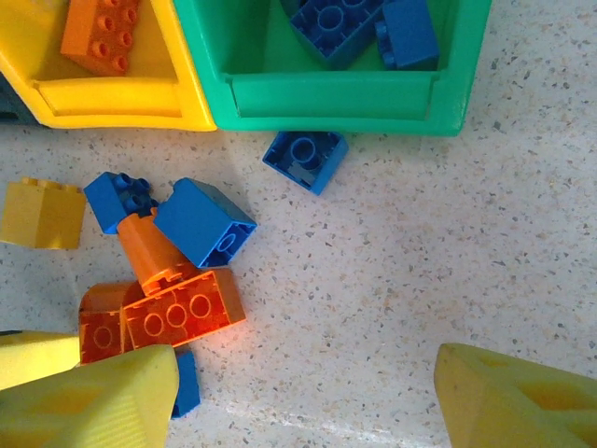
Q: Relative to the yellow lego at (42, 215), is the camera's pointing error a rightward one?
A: Yes.
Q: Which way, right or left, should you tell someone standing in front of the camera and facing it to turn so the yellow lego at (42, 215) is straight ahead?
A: Right.
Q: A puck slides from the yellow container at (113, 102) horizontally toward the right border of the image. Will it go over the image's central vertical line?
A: Yes.
